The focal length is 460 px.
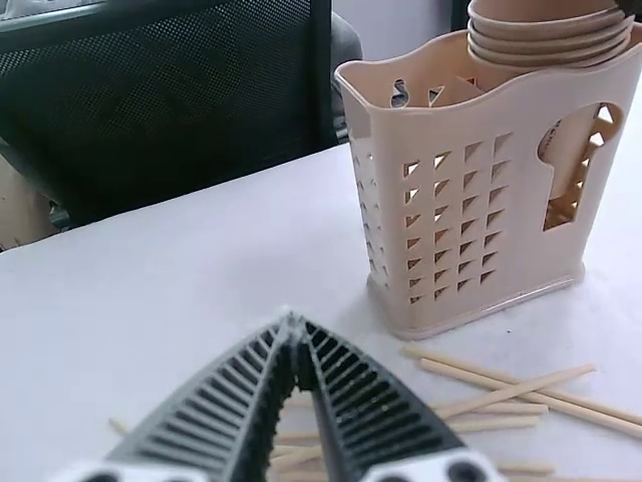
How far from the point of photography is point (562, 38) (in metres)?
0.194

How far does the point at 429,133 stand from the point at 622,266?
0.171 metres

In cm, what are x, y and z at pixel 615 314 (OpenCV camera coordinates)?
(16.9, 4.4, 25.4)

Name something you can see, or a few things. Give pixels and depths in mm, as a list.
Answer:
- dark chair [161,90]: 526 mm
- basket [471,201]: 227 mm

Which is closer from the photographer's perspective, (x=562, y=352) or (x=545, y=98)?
(x=545, y=98)

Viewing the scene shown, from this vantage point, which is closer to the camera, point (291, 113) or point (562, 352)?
point (562, 352)

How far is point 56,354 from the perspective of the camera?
0.294 m

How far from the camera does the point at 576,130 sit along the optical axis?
22.6 cm

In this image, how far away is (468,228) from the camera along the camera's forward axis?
238 mm

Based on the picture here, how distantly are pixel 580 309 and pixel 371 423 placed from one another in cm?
21.5

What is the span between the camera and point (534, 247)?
26.0cm

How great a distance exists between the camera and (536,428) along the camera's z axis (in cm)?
22.0

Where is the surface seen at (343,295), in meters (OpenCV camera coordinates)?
(0.020, 0.038, 0.292)

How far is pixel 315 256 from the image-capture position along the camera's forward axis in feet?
1.047

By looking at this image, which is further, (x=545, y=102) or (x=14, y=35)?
(x=14, y=35)

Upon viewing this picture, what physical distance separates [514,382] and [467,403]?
2.7 centimetres

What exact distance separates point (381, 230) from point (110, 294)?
0.205 m

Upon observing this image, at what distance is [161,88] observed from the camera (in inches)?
20.67
